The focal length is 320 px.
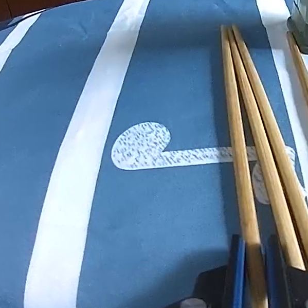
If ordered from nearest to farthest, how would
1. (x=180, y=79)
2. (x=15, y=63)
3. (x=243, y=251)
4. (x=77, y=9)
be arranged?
(x=243, y=251) < (x=180, y=79) < (x=15, y=63) < (x=77, y=9)

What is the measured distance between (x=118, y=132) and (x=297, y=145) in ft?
0.329

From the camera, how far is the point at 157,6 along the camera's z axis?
285 millimetres

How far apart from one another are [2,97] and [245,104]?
0.189m

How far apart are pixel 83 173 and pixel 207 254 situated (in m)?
0.080

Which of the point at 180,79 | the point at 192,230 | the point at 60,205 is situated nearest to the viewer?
the point at 192,230

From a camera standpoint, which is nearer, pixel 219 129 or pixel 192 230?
pixel 192 230

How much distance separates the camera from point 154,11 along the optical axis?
277 mm

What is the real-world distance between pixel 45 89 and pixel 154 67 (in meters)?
0.084

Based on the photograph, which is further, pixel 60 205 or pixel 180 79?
pixel 180 79

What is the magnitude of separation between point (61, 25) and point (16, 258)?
0.764 feet

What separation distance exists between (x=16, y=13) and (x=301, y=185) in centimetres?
165.3

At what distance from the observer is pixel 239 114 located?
0.555 feet

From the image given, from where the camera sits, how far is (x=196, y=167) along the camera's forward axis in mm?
157

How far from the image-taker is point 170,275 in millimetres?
125

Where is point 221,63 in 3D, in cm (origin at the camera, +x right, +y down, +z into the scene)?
(4.5, -6.3, 20.9)

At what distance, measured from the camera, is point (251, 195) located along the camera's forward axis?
0.451 feet

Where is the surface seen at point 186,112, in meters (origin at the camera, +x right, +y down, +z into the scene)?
(0.019, -0.024, 0.184)

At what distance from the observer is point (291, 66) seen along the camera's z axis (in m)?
0.199

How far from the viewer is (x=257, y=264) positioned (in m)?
0.112

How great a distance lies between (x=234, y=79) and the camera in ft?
0.624

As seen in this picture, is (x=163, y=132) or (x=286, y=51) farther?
(x=286, y=51)

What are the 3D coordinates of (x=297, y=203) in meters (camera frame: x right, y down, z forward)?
(0.063, 0.022, 0.129)
